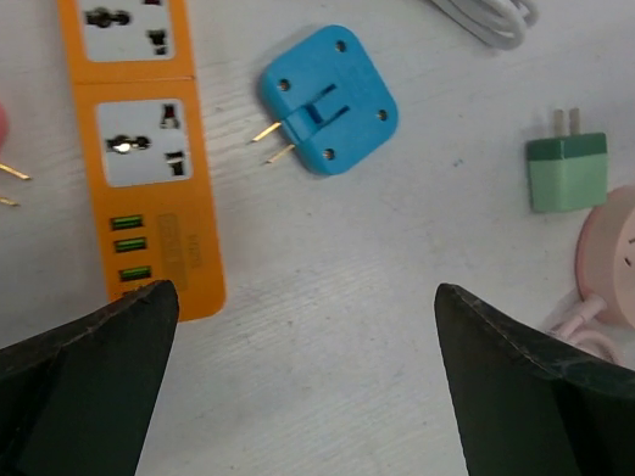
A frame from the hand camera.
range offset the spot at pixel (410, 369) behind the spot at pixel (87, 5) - 9.9 cm
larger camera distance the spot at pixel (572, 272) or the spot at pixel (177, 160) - the spot at pixel (572, 272)
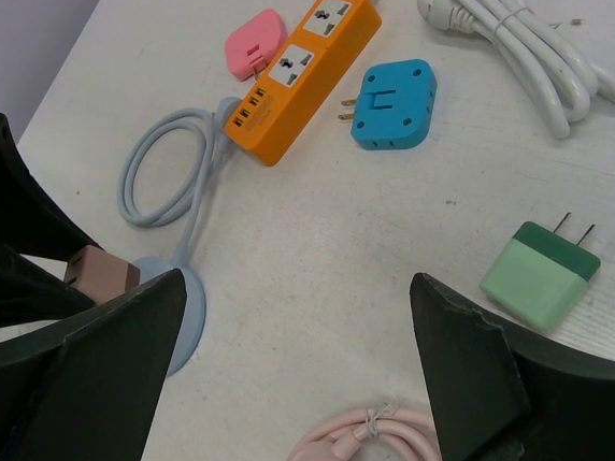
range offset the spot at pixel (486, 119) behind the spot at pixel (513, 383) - 20.5 cm
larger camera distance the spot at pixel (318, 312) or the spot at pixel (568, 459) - the spot at pixel (318, 312)
